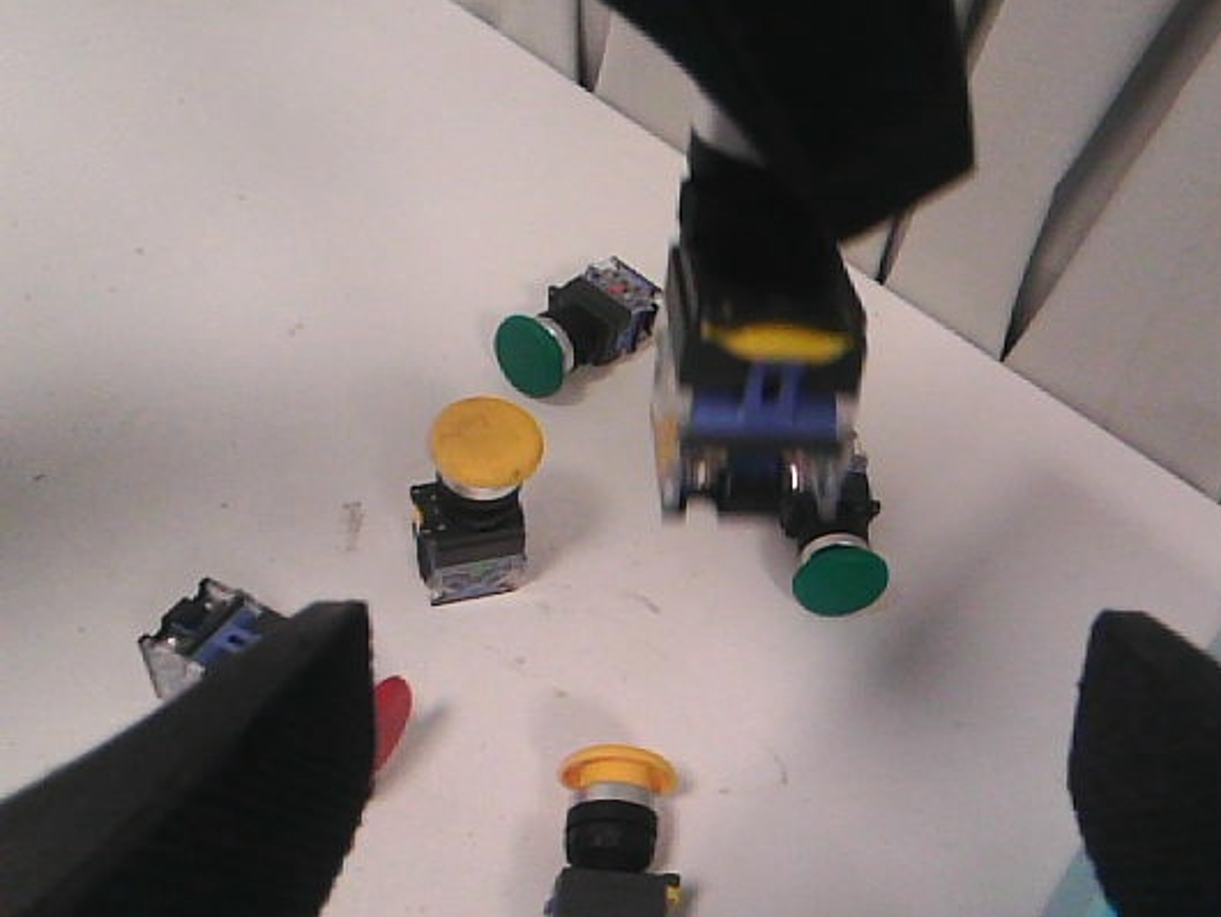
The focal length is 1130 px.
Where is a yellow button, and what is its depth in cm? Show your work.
Pixel: (484, 438)
Opposite edges: (431, 443), (542, 443)
Size in the image = 542 - 431 = 111 px
True size ≈ 3.6 cm
Distance from the camera = focal length * true size / size in the image = 1130 * 3.6 / 111 = 36.6 cm
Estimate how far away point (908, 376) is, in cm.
57.6
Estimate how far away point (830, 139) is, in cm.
14.9
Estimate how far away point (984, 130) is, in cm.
51.3
